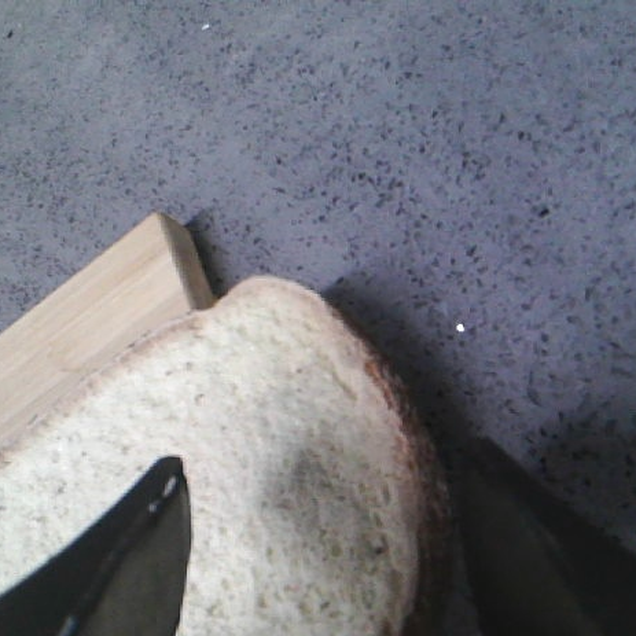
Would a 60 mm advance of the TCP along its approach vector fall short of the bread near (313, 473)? No
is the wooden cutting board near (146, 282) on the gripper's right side No
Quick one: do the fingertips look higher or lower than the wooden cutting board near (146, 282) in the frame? Lower
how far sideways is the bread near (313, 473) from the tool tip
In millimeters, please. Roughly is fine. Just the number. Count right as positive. -4
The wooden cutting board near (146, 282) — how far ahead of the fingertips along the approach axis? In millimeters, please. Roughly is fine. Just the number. 112
